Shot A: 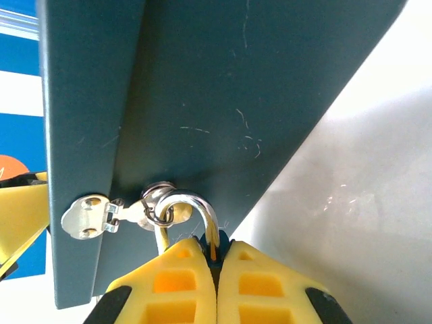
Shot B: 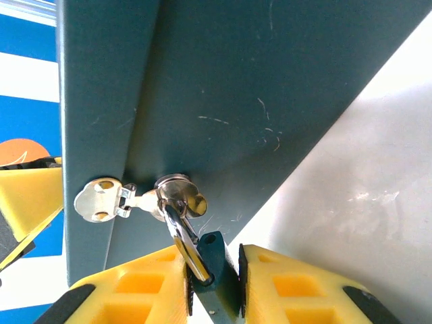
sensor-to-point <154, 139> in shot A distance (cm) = 6.9
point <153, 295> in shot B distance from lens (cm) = 6.0
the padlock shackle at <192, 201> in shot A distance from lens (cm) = 8.2
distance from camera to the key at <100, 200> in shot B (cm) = 7.8
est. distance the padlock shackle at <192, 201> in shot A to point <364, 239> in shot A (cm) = 4.9
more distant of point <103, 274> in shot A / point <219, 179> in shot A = point <103, 274> in shot A
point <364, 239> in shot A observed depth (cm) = 7.1
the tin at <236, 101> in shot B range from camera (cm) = 6.6
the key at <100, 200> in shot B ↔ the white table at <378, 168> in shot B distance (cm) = 7.8
